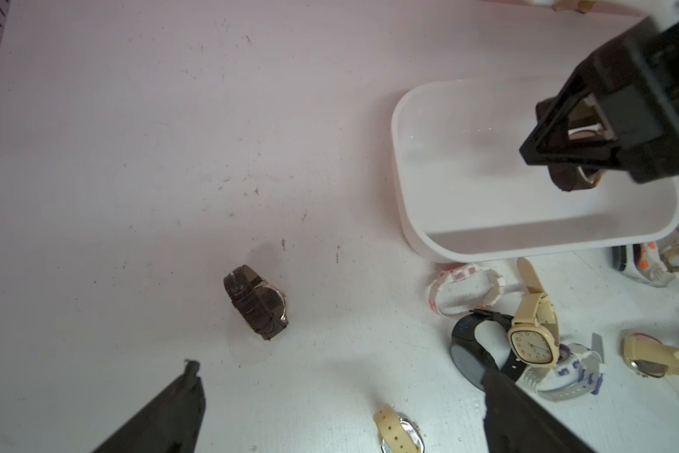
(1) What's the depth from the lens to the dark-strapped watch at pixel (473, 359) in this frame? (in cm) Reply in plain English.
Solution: The depth of the dark-strapped watch at pixel (473, 359) is 23.1cm.
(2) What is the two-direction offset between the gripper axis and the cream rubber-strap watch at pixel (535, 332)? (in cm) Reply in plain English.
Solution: Aligning the claw with the cream rubber-strap watch at pixel (535, 332) in gripper coordinates takes 15.9cm right and 9.2cm down.
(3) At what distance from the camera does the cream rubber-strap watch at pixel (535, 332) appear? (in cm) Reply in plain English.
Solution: The camera sees the cream rubber-strap watch at pixel (535, 332) at a depth of 23.8cm.
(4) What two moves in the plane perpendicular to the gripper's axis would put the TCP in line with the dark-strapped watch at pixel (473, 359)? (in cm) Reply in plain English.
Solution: Aligning the claw with the dark-strapped watch at pixel (473, 359) in the gripper's frame takes 10.6cm right and 10.5cm down.
